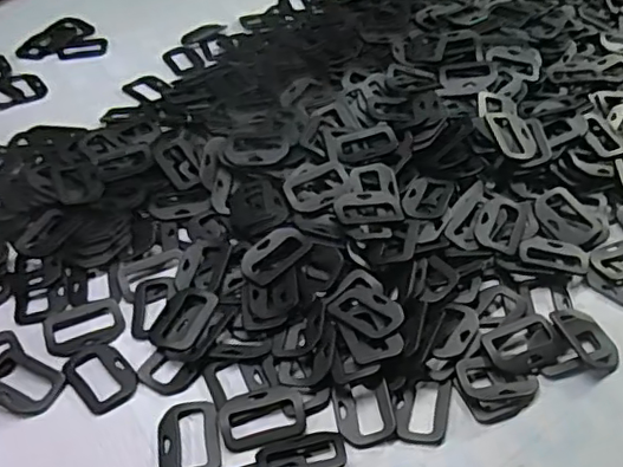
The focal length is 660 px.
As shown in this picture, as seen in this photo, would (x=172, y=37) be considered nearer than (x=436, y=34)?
No

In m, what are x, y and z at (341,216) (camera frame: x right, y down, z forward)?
(0.028, -0.014, 0.588)

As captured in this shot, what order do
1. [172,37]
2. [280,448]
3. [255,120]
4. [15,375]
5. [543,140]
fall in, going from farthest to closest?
[172,37]
[255,120]
[543,140]
[15,375]
[280,448]

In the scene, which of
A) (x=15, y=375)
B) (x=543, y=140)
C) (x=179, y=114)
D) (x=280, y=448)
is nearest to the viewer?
(x=280, y=448)

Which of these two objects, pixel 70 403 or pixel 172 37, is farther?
pixel 172 37

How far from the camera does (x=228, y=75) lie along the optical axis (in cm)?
81.2

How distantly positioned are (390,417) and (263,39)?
0.587 meters

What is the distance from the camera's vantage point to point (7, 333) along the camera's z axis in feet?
1.830

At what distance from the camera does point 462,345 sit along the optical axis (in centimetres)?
49.9

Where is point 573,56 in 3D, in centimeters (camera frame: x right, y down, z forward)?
(31.1, -20.8, 77.2)

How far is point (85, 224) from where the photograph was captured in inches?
25.15

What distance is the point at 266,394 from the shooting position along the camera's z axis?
49.4 cm

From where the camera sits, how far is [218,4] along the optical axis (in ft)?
3.253

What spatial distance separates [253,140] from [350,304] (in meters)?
0.214

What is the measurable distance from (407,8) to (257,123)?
30.7 cm

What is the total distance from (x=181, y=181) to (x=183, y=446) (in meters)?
0.287

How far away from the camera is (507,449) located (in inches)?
17.48

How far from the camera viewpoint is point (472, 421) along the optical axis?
1.527 ft

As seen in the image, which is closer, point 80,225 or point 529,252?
point 529,252

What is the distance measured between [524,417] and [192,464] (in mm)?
241

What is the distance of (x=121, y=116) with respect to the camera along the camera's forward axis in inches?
31.29

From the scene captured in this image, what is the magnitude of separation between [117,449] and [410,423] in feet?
0.691

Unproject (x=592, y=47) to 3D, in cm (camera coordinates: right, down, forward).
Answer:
(34.4, -22.5, 79.4)
